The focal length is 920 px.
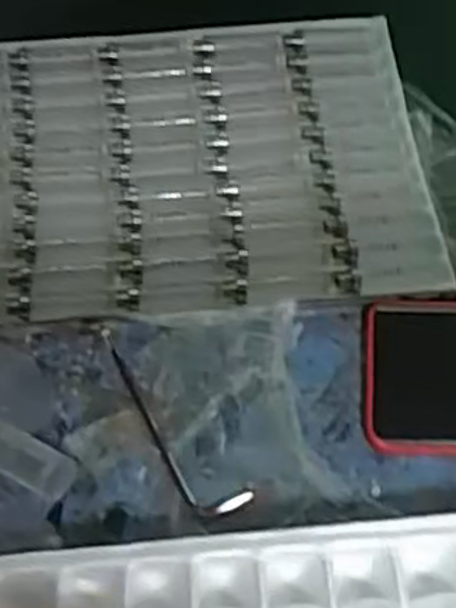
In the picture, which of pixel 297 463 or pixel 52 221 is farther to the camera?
pixel 52 221

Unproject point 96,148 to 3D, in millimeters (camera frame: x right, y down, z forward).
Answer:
(-121, -144, 844)

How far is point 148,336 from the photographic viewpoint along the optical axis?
46.2 centimetres

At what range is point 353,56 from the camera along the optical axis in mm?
889

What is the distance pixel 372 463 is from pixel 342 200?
413 millimetres

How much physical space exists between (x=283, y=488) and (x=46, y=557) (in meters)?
0.108

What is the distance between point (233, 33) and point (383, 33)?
0.150m

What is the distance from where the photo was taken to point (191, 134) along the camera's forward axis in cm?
85.3

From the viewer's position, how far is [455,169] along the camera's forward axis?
0.928m

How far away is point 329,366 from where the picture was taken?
450mm

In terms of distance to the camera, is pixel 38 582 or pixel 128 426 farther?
pixel 128 426

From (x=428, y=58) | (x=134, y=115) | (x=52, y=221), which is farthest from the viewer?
(x=428, y=58)

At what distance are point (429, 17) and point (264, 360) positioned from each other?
2.825ft

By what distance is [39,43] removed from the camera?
0.886m

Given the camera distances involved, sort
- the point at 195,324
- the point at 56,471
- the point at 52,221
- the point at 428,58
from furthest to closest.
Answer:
the point at 428,58, the point at 52,221, the point at 195,324, the point at 56,471

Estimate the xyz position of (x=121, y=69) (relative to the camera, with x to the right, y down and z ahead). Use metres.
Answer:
(-0.104, -0.228, 0.887)

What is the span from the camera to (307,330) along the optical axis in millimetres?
465

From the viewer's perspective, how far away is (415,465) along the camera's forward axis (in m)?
0.421

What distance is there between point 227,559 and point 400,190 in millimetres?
503

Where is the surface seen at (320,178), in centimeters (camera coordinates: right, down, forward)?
(8.3, -11.3, 82.7)

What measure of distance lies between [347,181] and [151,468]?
0.456 m

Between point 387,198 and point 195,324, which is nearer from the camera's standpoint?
point 195,324

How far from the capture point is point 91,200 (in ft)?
2.658
